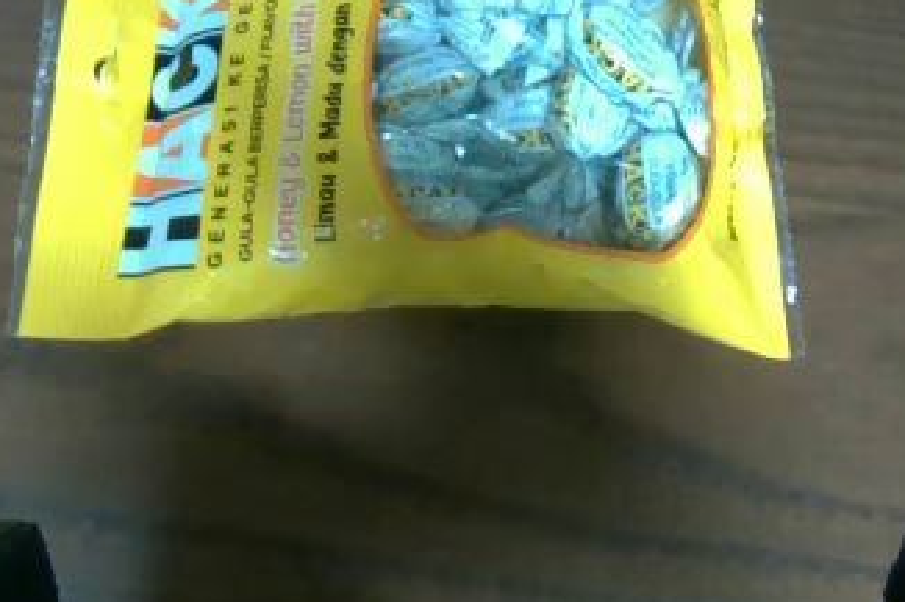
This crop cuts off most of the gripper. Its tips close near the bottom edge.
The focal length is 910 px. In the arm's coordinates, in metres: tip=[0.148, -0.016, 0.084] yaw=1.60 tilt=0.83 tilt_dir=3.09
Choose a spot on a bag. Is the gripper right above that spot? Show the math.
Bag: pixel (384, 112)
Spot straight below the gripper: (412, 586)
Error right in the picture ~ -0.009 m
Error up in the picture ~ 0.091 m
Picture right, in the arm's axes = (cos(yaw), sin(yaw)) = (cos(1.60), sin(1.60)) = (-0.029, 1.000)
Picture up, in the arm's axes = (-sin(yaw), cos(yaw)) = (-1.000, -0.029)
Move = error right * picture right + error up * picture up = -0.009 * (-0.029, 1.000) + 0.091 * (-1.000, -0.029) = (-0.091, -0.012) m
Target = tip + move = (0.148, -0.016) + (-0.091, -0.012) = (0.057, -0.028) m
Length of the move = sqrt((-0.091)**2 + (-0.012)**2) = 0.092 m
Lined up (within 0.02 m)? 0.092 >= 0.02, so no
